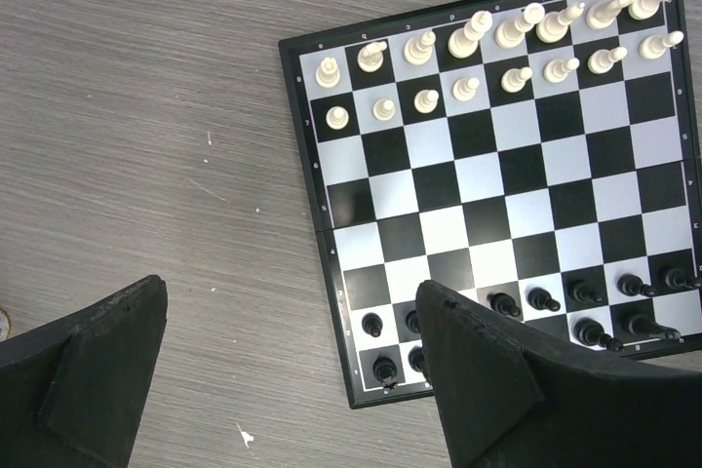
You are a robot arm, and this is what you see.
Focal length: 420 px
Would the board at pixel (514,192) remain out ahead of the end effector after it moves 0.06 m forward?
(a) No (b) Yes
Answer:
(b)
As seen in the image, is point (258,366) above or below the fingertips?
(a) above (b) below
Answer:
(b)
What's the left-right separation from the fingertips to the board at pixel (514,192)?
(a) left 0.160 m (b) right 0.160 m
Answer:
(b)
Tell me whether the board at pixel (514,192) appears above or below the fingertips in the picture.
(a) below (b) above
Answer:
(b)
